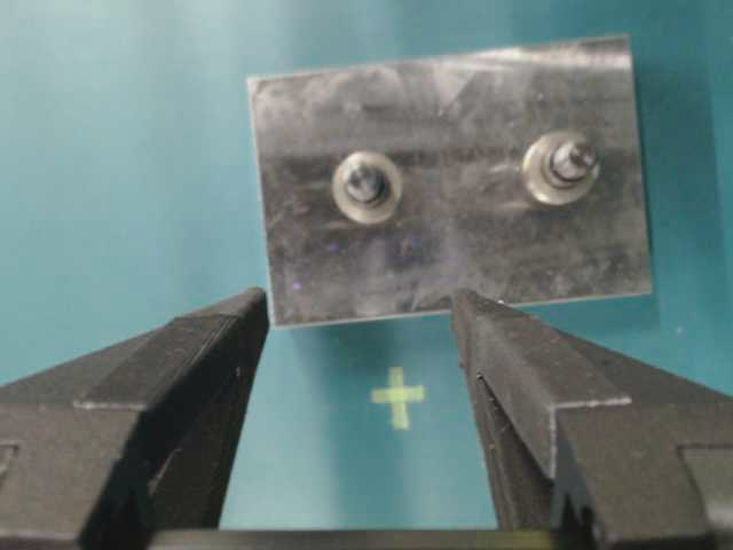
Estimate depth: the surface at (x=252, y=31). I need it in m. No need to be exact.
Along the camera's viewing axis, the surface at (x=252, y=31) is 0.32 m out.
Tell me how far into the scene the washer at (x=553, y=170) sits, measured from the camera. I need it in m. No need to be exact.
The washer at (x=553, y=170) appears at a camera distance of 0.25 m.
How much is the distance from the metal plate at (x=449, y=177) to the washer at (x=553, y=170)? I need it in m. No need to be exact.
The distance of the metal plate at (x=449, y=177) from the washer at (x=553, y=170) is about 0.05 m.
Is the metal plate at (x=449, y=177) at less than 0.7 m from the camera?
Yes.
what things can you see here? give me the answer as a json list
["rectangular metal plate", "metal peg with a round collar", "metal peg with a round collar", "yellow-green cross mark", "dark gripper fingers"]
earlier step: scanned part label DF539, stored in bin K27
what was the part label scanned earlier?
it was DF539
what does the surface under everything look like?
it's a plain, smooth-looking teal surface.
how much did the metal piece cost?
can't tell its price from a photo.
